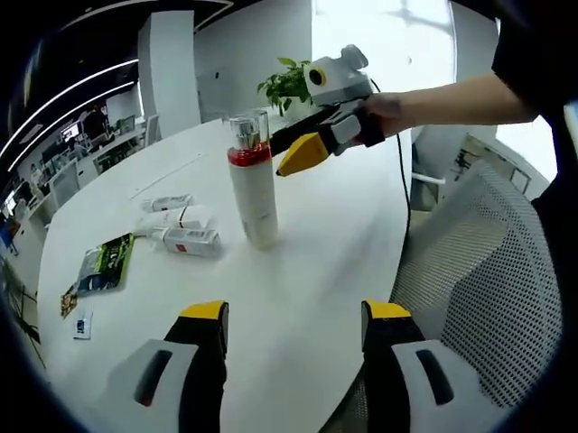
[request] Depth of the potted plant seen at (x=289, y=84) from the viewer?
[reply] 74.9 centimetres.
[request] Depth of the bottle seen at (x=253, y=185) from the viewer?
[reply] 18.8 centimetres.
[request] Depth of the spot at pixel (x=265, y=136) from the viewer?
[reply] 17.8 centimetres.
